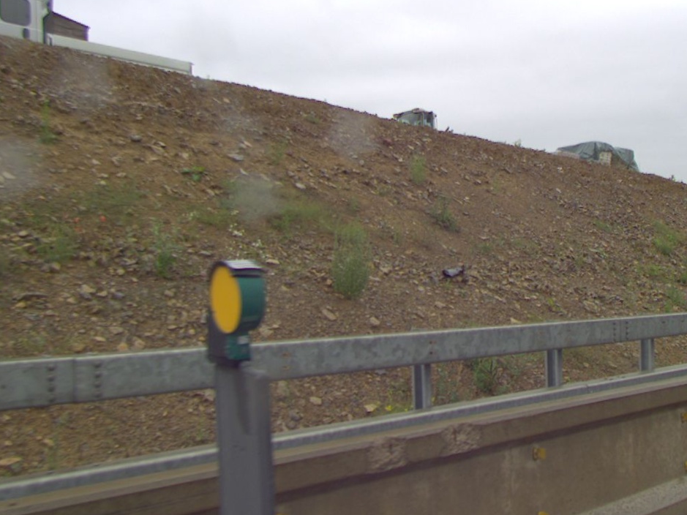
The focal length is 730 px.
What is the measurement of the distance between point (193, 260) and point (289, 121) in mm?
7059

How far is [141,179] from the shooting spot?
33.1 ft

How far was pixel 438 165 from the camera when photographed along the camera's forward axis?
15926 mm

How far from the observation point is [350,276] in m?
8.86

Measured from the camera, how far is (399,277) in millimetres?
10193

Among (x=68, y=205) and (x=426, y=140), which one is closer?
(x=68, y=205)

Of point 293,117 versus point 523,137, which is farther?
point 523,137

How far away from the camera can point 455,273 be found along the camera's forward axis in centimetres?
1078

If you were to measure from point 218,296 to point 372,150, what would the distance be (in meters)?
7.79

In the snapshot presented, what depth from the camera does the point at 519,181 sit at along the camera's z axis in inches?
697

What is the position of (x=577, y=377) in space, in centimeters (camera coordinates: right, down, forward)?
(303, 150, 911)

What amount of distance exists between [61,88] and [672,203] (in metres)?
18.5

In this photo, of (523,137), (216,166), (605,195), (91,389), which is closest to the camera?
(91,389)

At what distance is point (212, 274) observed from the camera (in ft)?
27.3

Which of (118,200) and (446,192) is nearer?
(118,200)

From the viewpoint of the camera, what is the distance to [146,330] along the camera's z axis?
23.1 feet

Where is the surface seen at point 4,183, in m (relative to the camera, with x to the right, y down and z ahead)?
(-3.80, -0.80, 8.70)

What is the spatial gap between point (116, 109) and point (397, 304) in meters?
5.41

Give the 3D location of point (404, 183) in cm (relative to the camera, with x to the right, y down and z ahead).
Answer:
(122, -138, 1409)

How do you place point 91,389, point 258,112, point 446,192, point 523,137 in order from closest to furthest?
point 91,389 → point 446,192 → point 258,112 → point 523,137

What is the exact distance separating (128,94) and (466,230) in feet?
20.2

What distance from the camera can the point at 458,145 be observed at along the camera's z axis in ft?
60.9

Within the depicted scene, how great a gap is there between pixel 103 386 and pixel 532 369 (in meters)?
4.99
